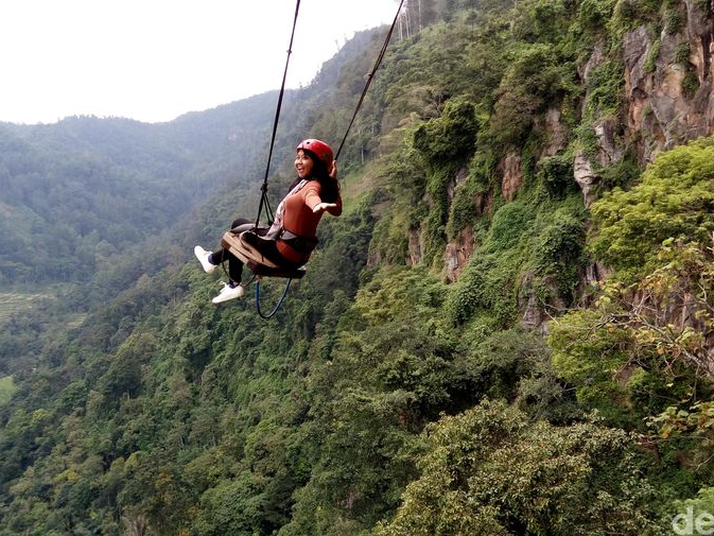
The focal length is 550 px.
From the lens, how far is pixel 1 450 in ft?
157

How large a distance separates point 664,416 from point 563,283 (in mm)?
10772

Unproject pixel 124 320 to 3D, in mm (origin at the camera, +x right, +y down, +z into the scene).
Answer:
(-28297, 6328, 67223)

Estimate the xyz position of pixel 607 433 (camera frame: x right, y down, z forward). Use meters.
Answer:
(3.93, 2.60, 8.67)

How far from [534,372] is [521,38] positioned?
1554 centimetres

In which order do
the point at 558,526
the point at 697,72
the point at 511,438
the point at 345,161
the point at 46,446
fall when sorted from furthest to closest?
1. the point at 345,161
2. the point at 46,446
3. the point at 697,72
4. the point at 511,438
5. the point at 558,526

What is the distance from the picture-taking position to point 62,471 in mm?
38824

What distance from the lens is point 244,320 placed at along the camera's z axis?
42054mm

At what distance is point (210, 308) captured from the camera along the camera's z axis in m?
47.5

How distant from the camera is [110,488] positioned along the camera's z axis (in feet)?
108

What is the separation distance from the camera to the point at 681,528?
6.79 meters

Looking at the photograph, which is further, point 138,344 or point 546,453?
point 138,344

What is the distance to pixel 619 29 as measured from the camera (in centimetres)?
1619

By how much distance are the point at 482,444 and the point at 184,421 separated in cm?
3372

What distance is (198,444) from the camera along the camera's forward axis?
1343 inches

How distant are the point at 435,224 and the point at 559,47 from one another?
28.2 ft

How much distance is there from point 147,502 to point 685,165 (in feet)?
78.2

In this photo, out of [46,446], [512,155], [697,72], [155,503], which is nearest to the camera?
[697,72]

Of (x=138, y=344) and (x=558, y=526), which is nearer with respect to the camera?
(x=558, y=526)

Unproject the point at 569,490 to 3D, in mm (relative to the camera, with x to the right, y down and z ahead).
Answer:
(3002, 3152, 7816)

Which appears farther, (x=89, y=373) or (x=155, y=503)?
(x=89, y=373)

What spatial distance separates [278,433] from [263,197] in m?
21.6

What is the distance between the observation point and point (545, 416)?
11.8 m
